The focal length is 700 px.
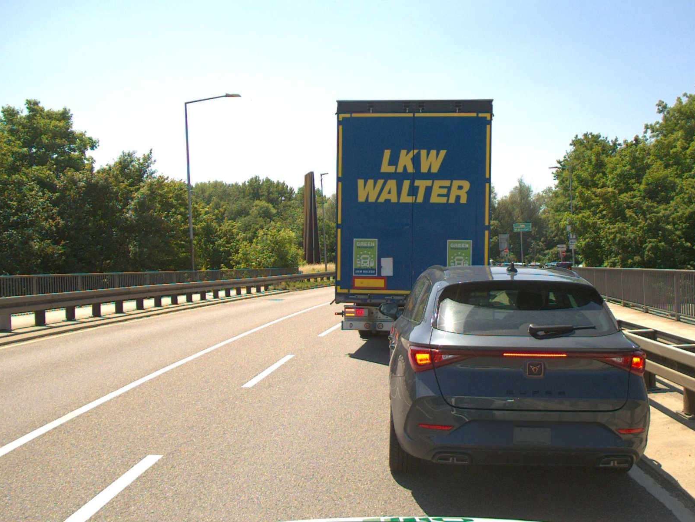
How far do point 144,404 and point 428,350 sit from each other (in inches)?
164

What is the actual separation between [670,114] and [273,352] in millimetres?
60569

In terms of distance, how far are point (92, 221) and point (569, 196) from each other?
42.0 meters

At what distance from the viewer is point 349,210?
11.7m

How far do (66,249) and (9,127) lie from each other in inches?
403

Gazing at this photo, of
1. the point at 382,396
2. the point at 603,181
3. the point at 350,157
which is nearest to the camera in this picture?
the point at 382,396

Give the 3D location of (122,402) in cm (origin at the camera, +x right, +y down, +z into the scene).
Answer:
(-239, 143, 760)

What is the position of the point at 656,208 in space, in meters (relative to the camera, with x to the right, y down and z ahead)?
(18.69, -3.04, 41.63)

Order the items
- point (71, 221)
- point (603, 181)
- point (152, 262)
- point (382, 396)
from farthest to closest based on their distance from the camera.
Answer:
point (603, 181)
point (152, 262)
point (71, 221)
point (382, 396)

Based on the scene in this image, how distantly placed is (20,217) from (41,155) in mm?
8029

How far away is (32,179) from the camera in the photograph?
2941 cm

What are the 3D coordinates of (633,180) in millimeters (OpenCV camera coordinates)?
(21149, -5661, 50954)

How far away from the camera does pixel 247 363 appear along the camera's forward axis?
10.5 metres

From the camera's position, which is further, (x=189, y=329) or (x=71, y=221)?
(x=71, y=221)

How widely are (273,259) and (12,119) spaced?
16.3 meters

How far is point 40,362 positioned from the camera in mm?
10829

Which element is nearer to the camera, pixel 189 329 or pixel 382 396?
pixel 382 396

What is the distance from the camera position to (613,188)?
180ft

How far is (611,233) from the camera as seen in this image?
141ft

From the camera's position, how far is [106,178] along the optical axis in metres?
30.6

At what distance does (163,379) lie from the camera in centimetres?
902

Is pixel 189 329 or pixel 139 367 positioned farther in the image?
pixel 189 329

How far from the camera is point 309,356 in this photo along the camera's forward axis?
11184mm
